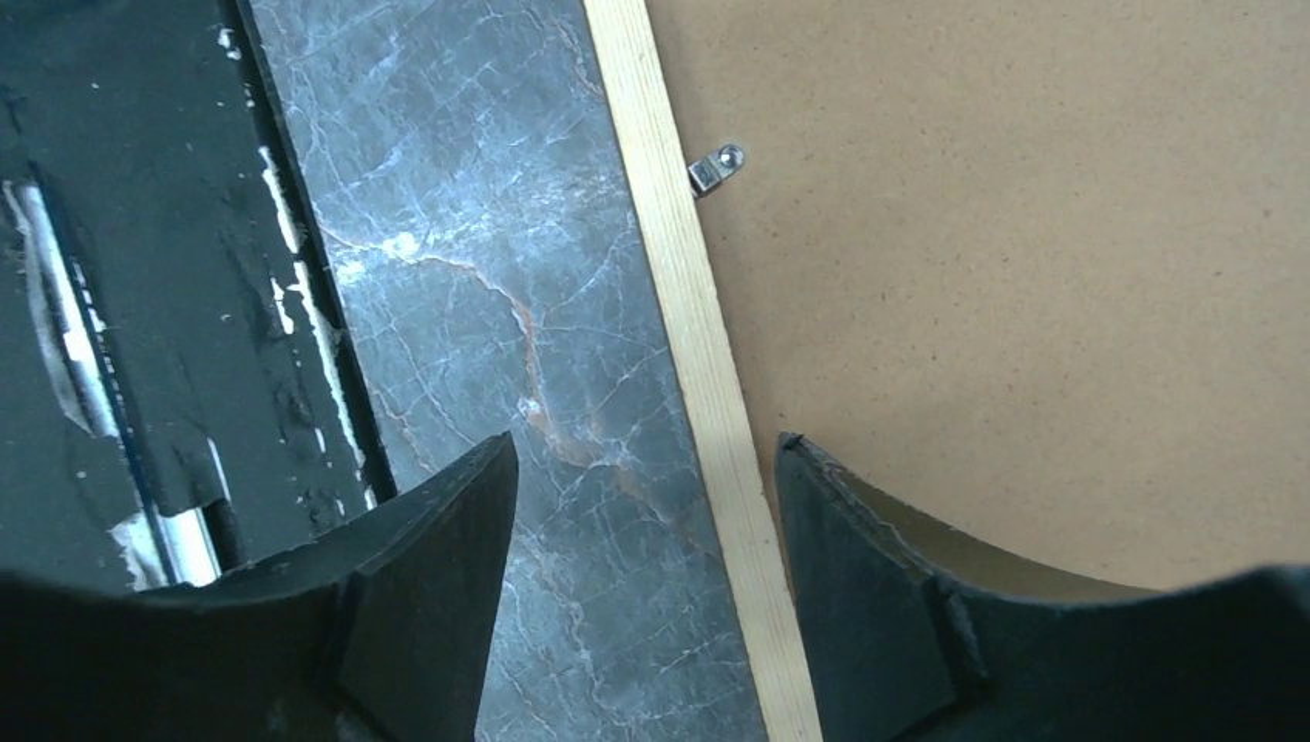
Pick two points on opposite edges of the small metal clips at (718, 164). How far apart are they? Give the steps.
Actual span ≈ 1.6 cm
Opposite edges: (691, 184), (741, 150)
Apparent span = √((741 - 691)² + (184 - 150)²) = 60 px
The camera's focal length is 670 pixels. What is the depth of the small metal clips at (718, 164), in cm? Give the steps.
Depth = focal length × actual span / apparent span = 670 × 1.6 / 60 = 17.9 cm
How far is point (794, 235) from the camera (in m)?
0.178
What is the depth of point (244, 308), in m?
0.185
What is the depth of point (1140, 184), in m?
0.183
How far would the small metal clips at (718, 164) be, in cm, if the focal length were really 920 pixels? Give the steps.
Depth = focal length × actual span / apparent span = 920 × 1.6 / 60 = 24.5 cm
